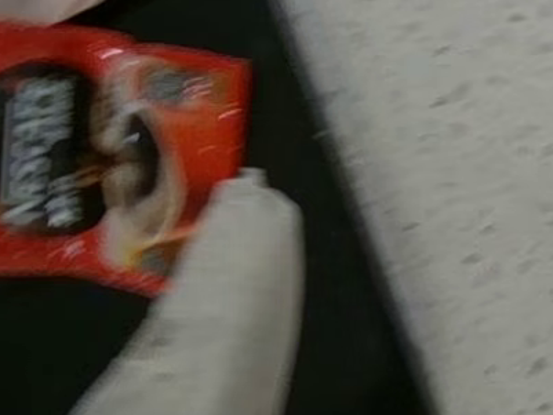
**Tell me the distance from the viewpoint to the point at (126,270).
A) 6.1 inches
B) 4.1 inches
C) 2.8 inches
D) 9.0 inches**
D

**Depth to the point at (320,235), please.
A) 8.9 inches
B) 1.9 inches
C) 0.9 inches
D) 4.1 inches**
A

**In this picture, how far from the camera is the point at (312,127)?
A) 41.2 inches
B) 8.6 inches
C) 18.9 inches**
B

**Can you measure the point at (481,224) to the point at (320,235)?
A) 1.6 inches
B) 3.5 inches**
A

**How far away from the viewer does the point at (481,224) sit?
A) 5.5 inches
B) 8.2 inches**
B

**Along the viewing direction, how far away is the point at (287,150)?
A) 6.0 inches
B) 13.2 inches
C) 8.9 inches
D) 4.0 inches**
C

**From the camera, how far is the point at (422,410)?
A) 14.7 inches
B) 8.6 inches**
B

